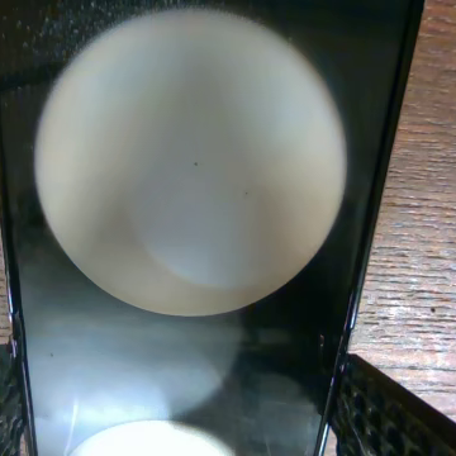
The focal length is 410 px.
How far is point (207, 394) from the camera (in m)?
0.096
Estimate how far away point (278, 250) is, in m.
0.084
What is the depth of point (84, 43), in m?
0.071
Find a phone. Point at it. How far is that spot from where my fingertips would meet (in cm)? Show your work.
Where the fingertips would meet: at (181, 374), depth ≈ 9.5 cm
Phone: at (191, 190), depth ≈ 7.9 cm
Ahead = object depth - fingertip depth = 7.9 - 9.5 = -1.6 cm
Right of the fingertips ≈ 0.2 cm
Down from the fingertips ≈ -4.1 cm
Straight-line distance = sqrt(ahead^2 + right^2 + down^2) = sqrt((-1.6)^2 + 0.2^2 + (-4.1)^2) = 4.4 cm
